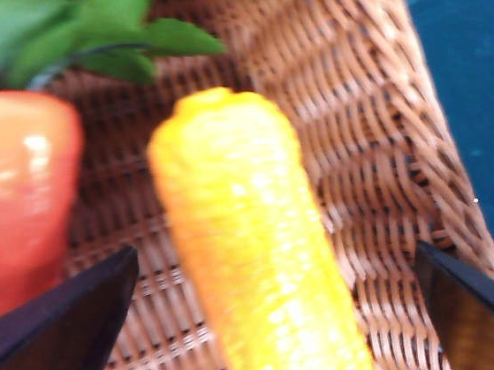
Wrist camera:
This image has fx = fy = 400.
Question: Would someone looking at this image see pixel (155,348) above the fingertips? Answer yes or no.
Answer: No.

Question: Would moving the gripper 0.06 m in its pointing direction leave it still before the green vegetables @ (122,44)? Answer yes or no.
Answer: No

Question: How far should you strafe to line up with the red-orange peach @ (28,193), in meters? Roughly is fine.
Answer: With respect to the gripper tips, the lateral displacement of the red-orange peach @ (28,193) is 0.07 m left.

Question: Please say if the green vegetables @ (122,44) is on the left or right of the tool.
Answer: Aligning the TCP with the green vegetables @ (122,44) requires a shift to the left.

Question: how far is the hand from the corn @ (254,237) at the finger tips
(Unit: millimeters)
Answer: Measured from the fingertips, the corn @ (254,237) is 14 mm away.

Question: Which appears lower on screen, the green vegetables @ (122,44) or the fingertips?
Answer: In the picture, the fingertips appear lower than the green vegetables @ (122,44).

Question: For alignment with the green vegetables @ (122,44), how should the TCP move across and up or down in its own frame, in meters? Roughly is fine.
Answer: The sideways and vertical offset from the gripper's axis to the green vegetables @ (122,44) is 0.05 m left and 0.06 m up.

